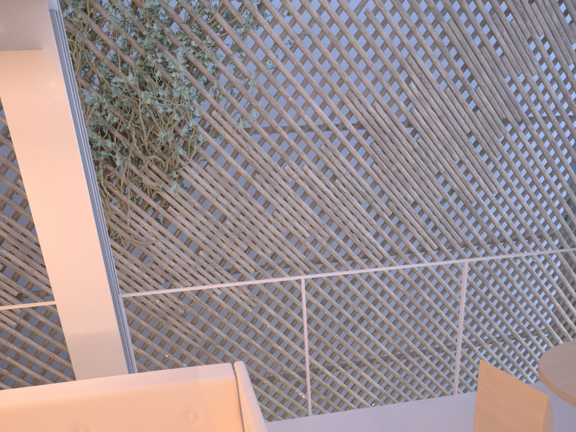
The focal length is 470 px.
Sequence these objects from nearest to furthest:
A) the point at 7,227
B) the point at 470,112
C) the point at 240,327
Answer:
the point at 7,227 < the point at 470,112 < the point at 240,327

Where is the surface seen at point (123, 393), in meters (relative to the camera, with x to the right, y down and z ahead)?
(-0.37, 0.37, 1.00)

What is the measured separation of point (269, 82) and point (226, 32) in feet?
1.04

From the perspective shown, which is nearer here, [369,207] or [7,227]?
[7,227]

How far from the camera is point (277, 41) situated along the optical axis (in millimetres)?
3131

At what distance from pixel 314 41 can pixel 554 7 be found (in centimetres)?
161

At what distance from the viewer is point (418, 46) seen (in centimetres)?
345

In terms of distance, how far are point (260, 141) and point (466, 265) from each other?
1.78m

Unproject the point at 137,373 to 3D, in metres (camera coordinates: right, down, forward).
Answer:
(-0.37, 0.36, 1.11)

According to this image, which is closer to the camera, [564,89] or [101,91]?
[101,91]

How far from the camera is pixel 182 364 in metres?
2.96

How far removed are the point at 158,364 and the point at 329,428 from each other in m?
1.77

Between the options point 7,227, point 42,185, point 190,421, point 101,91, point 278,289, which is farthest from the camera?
point 278,289

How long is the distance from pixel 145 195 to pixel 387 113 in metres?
1.54

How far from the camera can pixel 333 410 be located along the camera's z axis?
3360 mm

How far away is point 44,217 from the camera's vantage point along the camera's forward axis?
132 cm

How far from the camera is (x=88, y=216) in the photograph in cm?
134

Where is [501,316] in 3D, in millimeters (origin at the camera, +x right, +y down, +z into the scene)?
(1664, 730, 3690)

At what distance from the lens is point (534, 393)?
0.73 m

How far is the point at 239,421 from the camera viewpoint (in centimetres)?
102

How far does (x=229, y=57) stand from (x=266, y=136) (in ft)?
1.35

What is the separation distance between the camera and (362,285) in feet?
11.1

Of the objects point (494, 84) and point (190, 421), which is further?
point (494, 84)
